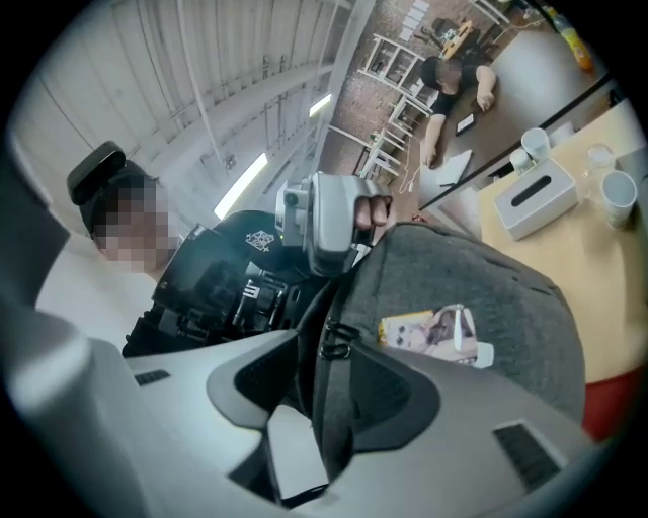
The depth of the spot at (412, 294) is 109mm.
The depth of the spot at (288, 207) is 192mm.
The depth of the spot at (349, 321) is 126mm.
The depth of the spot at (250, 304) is 188mm.
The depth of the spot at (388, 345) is 97mm.
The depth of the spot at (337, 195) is 109mm.
